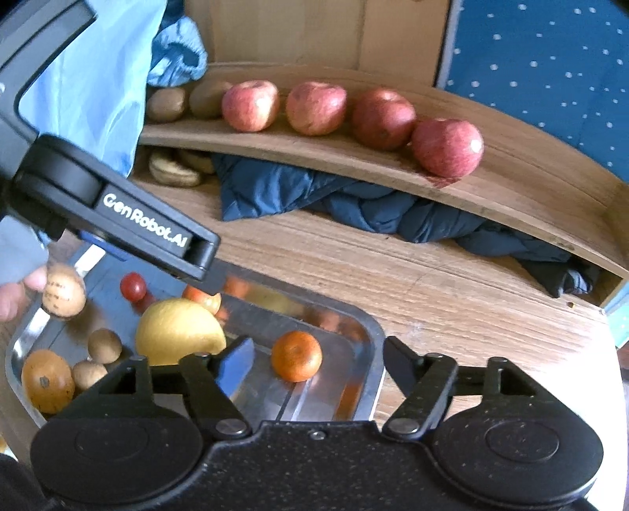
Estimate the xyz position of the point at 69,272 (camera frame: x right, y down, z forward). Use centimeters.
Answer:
(-20.7, 0.1, 17.9)

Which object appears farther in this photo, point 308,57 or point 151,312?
point 308,57

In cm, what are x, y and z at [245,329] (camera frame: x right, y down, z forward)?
(-5.5, 4.4, 21.2)

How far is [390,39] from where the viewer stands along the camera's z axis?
0.245m

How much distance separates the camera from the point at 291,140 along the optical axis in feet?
0.924

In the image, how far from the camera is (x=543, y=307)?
242 mm

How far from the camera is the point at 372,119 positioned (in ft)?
0.822

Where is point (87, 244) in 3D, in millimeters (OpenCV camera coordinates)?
(-239, -27, 232)

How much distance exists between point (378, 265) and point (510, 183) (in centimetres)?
18.5

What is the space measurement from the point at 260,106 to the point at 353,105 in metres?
0.097

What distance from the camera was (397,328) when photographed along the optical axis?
0.730ft

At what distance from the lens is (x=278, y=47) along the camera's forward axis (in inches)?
11.53

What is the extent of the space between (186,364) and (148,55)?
386mm

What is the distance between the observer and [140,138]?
303 mm

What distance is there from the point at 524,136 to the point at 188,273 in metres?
0.359

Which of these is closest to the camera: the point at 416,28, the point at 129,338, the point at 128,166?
the point at 129,338

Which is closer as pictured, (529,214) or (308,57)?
(529,214)

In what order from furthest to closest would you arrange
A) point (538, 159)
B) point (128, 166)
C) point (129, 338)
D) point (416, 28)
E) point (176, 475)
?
point (128, 166)
point (538, 159)
point (416, 28)
point (129, 338)
point (176, 475)

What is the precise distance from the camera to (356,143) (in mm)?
282

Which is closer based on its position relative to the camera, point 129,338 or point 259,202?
point 129,338

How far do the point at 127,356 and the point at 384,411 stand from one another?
19.3 centimetres

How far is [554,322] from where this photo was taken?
0.229 m

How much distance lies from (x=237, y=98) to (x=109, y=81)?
0.612ft
